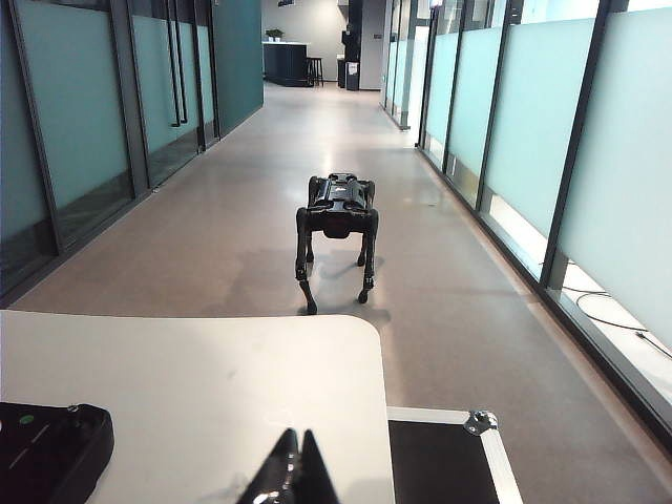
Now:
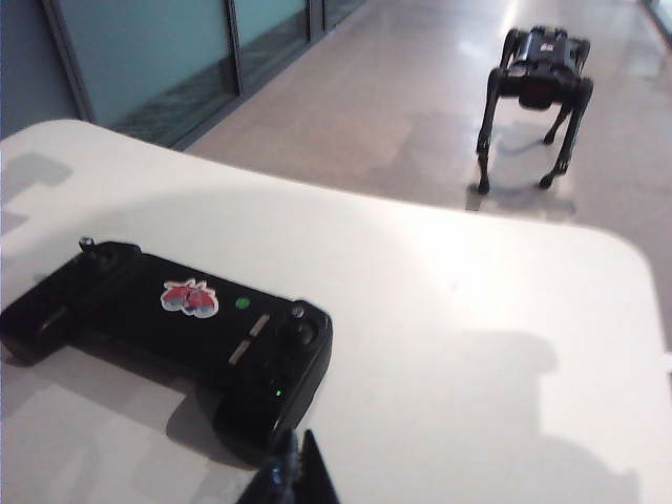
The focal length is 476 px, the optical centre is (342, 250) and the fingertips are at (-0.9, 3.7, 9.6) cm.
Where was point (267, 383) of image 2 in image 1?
[44, 473]
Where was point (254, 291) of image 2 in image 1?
[37, 407]
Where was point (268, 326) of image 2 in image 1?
[47, 431]
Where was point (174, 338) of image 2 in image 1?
out of view
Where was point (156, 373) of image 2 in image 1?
out of view
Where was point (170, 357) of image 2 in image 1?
out of view
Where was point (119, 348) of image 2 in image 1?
out of view
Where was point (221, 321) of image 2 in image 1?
[6, 438]
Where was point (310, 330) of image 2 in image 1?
[89, 426]
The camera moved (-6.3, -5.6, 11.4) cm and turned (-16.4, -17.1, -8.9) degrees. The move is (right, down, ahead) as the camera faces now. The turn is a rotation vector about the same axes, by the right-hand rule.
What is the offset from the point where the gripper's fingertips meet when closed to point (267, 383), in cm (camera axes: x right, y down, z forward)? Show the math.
Match in image 1: (44, 473)
Lens distortion: small
With the camera's turn undone = (44, 473) rotated by (16.4, 17.1, 8.9) degrees = (213, 277)
Parallax in y = 277 − 383 = -106 px
Pixels from centre = 277 − 250 = 27 px
Depth = (focal length × move down − pixels from centre × move ahead) ÷ parallax = (476 × (-5.6) − 27 × 11.4) ÷ (-106) = (-2665.6 − 307.8) ÷ (-106) = -2973.4 ÷ (-106) = 28.1 cm
Right of the camera = (x − centre x) × depth ÷ focal length = (267 − 342) × 28.1 ÷ 476 = -4.4 cm
Down from the camera = (y − centre y) × depth ÷ focal length = (383 − 250) × 28.1 ÷ 476 = 7.9 cm
Offset = (right, down, depth) − fingertips = (-4.4, 7.9, 28.1) − (-0.9, 3.7, 9.6) = (-3.5, 4.2, 18.5) cm
Between the fingers? no
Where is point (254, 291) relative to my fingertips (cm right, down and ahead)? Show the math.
Match in image 1: (37, 407)
Lens distortion: small
With the camera's turn undone = (37, 407) rotated by (16.4, 17.1, 8.9) degrees = (210, 224)
Parallax in y = 224 − 291 = -67 px
Pixels from centre = 224 − 250 = -26 px
Depth = (focal length × move down − pixels from centre × move ahead) ÷ parallax = (476 × (-5.6) − (-26) × 11.4) ÷ (-67) = (-2665.6 − (-296.4)) ÷ (-67) = -2369.2 ÷ (-67) = 35.4 cm
Right of the camera = (x − centre x) × depth ÷ focal length = (254 − 342) × 35.4 ÷ 476 = -6.5 cm
Down from the camera = (y − centre y) × depth ÷ focal length = (291 − 250) × 35.4 ÷ 476 = 3.0 cm
Offset = (right, down, depth) − fingertips = (-6.5, 3.0, 35.4) − (-0.9, 3.7, 9.6) = (-5.6, -0.7, 25.8) cm
Between the fingers? no
